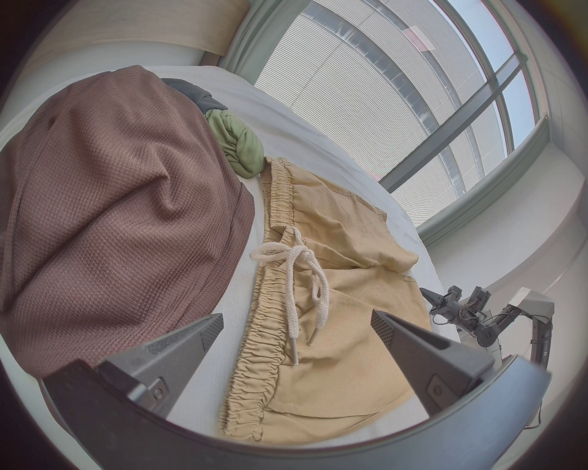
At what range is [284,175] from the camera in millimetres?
211

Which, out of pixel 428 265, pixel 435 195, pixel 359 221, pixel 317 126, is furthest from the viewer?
pixel 435 195

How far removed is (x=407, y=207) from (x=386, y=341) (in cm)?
178.1

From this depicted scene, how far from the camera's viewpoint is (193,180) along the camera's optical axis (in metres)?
0.12

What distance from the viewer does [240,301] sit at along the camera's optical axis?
127 mm

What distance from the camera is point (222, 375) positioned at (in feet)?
0.28

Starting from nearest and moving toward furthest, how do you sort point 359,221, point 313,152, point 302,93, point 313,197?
point 313,197
point 359,221
point 313,152
point 302,93

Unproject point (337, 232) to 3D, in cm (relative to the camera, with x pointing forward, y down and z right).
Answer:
(21.0, -0.5, 5.9)

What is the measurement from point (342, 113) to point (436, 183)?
1.12 metres

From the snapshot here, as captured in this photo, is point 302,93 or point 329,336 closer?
point 329,336

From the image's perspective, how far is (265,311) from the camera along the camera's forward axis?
12.2 cm

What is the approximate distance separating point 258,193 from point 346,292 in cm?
17.7

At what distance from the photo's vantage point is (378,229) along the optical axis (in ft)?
1.39

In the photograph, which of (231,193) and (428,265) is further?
(428,265)

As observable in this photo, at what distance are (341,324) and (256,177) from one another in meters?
0.23

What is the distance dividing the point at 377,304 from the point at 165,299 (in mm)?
270

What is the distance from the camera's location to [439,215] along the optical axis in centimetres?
133.9

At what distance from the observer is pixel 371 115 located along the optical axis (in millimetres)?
938

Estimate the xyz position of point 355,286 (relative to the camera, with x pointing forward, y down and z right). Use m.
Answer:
(0.206, 0.071, 0.085)

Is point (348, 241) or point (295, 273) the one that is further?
point (348, 241)

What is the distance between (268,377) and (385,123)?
59.17 inches

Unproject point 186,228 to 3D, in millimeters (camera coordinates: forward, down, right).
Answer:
(105, -5, -79)

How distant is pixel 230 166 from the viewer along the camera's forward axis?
0.19 metres
